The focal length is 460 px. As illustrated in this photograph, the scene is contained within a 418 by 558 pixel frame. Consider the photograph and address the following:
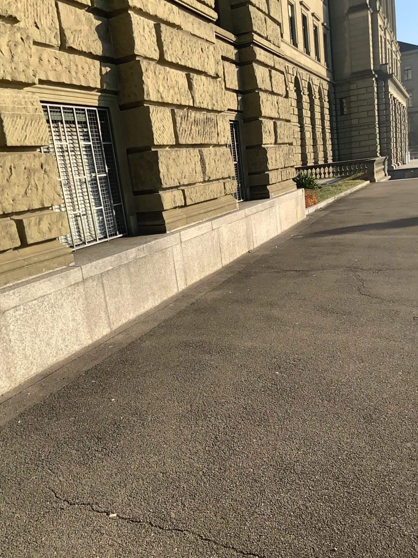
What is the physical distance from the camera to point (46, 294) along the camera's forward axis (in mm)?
3723

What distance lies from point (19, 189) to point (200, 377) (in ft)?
6.78

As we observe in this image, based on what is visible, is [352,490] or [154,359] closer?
[352,490]

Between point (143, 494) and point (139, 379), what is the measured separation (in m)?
1.24

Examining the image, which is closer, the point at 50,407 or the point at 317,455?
the point at 317,455

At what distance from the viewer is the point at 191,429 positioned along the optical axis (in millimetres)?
2688

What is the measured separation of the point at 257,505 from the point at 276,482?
0.18 m

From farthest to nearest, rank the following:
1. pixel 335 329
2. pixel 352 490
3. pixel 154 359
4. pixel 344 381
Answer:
pixel 335 329
pixel 154 359
pixel 344 381
pixel 352 490

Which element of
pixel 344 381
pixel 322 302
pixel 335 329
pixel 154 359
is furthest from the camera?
pixel 322 302

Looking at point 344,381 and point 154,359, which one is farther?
point 154,359

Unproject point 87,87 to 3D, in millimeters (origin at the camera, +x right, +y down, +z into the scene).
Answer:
(-1301, -1995, 4996)

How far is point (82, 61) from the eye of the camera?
16.2 ft

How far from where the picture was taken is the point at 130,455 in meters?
2.49

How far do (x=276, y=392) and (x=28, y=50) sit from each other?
331 cm

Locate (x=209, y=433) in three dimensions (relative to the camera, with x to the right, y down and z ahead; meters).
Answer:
(0.01, 0.91, 2.63)

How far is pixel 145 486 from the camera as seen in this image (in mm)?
2248

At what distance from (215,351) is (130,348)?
2.44ft

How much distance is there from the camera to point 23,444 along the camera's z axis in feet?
8.86

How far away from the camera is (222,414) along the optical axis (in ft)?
9.26

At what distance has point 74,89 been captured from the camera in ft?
15.2

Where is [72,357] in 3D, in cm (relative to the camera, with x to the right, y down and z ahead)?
(-113, 70, 385)

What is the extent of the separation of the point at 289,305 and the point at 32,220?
101 inches

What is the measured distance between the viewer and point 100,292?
431 centimetres
